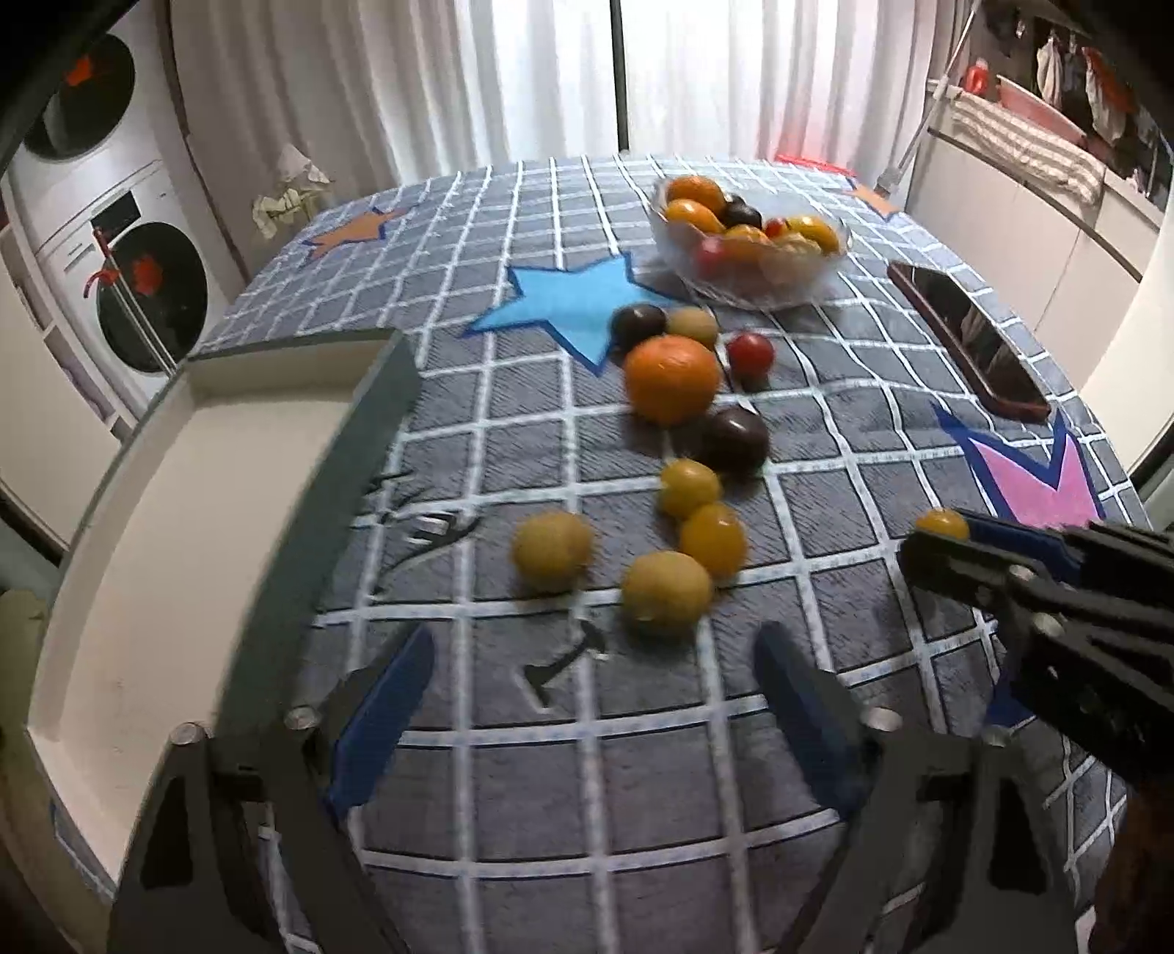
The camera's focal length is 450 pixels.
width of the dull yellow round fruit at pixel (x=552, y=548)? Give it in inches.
1 inch

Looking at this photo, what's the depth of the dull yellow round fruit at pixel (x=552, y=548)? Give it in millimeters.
137 millimeters

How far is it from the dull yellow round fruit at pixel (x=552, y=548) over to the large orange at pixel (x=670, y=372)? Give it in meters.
0.08 meters

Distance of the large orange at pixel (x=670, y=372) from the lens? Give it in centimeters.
16 centimeters

